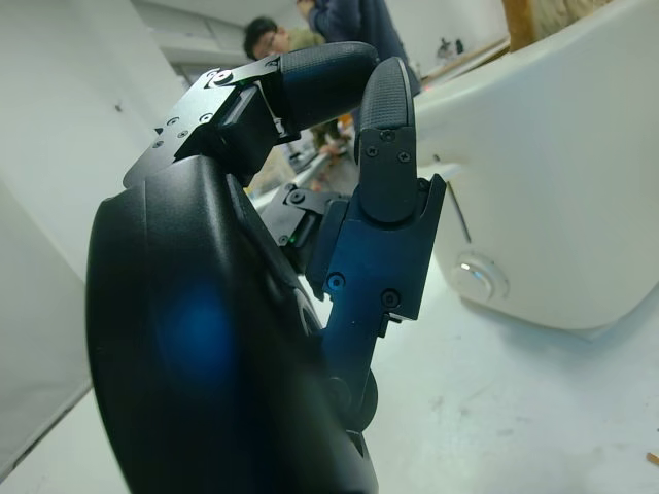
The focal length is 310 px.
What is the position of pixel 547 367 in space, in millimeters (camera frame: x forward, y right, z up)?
(188, 140, -80)

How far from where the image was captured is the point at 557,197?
0.511ft

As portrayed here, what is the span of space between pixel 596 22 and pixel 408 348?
0.233 m

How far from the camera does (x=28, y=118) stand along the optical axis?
1.545 metres

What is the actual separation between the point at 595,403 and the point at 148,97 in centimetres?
278.7

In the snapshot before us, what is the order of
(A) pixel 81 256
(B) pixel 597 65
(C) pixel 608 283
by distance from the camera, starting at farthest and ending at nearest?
(A) pixel 81 256
(C) pixel 608 283
(B) pixel 597 65

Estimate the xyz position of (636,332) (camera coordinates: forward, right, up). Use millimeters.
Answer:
(177, 188, -56)

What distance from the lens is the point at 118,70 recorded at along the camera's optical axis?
211.2 centimetres

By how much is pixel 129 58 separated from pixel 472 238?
285.2 cm

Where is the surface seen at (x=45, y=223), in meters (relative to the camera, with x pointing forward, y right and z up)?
(1.471, -1.339, 0.074)

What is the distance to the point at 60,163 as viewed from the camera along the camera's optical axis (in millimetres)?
1611

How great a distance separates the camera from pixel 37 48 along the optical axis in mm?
1686

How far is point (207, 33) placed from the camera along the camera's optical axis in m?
3.161

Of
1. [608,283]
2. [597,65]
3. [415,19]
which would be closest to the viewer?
[597,65]

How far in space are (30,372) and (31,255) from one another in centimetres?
50.7

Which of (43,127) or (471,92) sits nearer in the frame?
(471,92)

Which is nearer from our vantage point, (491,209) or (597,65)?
(597,65)

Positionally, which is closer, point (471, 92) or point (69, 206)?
point (471, 92)

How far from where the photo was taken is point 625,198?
0.518ft

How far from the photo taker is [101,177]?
1.771 meters

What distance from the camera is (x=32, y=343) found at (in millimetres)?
1262

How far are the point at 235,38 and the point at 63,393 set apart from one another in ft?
12.200

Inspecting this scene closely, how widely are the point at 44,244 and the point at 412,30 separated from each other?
353.2 centimetres
